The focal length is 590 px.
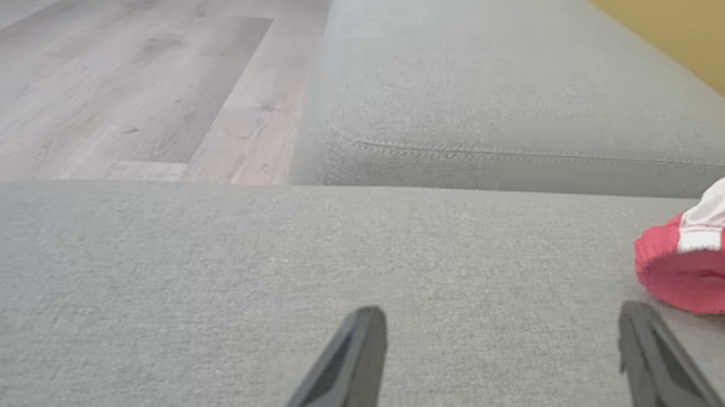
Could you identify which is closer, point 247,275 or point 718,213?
point 718,213

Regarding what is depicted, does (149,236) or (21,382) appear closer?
(21,382)

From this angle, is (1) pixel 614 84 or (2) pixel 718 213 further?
(1) pixel 614 84

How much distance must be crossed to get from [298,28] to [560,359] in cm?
215.3

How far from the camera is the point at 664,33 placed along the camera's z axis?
1020 millimetres

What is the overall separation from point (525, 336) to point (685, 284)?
3.46 inches

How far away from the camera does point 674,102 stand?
0.653m

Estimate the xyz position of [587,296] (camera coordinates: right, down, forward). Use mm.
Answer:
(114, 47, 286)

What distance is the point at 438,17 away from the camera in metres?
0.897

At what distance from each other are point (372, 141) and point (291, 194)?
18.4cm

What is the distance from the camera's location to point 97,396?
0.243 metres

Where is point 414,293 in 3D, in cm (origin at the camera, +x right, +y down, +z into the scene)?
(2.5, 4.5, 29.3)

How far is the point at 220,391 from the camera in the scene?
24.2 cm

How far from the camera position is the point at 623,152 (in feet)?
1.883

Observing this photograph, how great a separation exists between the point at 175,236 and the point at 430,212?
0.147 m

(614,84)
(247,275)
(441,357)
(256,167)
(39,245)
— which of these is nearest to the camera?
(441,357)

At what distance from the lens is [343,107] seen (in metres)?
0.637

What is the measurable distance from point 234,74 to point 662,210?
1.530 metres

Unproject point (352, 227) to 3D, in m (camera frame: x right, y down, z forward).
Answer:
(-0.005, 0.014, 0.361)

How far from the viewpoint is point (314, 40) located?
2150mm

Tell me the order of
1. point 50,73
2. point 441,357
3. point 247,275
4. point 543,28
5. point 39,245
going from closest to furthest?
point 441,357 < point 247,275 < point 39,245 < point 543,28 < point 50,73

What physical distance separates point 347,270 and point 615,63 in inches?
23.90

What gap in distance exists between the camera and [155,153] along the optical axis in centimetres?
131.1
